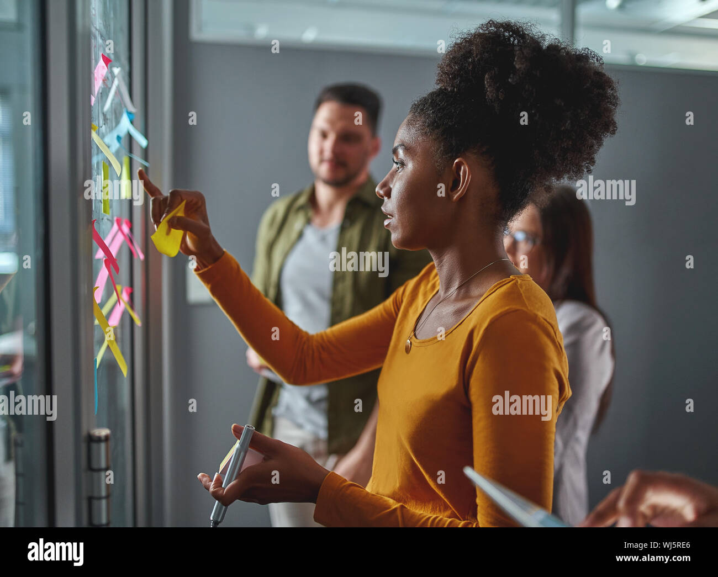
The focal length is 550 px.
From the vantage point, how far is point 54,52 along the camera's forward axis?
19.7 inches

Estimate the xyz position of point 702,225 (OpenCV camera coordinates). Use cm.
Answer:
(99, -18, 157)

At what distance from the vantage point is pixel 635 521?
3.98ft

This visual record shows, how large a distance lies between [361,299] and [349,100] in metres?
0.53

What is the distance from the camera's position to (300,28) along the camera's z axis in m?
1.50

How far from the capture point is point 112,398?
850mm

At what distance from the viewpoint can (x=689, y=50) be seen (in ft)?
4.82

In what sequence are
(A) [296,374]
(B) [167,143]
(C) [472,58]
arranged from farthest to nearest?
(B) [167,143]
(A) [296,374]
(C) [472,58]

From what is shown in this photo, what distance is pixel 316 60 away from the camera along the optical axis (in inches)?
59.0

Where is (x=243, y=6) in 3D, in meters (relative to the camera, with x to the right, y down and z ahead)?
(-0.31, -0.75, 1.46)

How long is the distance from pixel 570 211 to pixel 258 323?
3.27 feet

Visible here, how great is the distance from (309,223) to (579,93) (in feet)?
3.11

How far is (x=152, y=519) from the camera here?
1085mm

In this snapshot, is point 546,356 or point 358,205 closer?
point 546,356

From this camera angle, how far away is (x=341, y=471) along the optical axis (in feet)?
4.50

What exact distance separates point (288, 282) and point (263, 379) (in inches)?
10.3

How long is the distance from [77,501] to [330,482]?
25 cm

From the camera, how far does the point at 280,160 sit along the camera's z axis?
1524mm

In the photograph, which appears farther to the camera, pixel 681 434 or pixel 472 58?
pixel 681 434

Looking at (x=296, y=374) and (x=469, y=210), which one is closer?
(x=469, y=210)

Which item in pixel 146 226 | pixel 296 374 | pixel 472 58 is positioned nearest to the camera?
pixel 472 58

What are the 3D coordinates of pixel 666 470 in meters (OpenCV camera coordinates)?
(0.88, 0.52, 1.57)

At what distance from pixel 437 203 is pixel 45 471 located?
19.2 inches
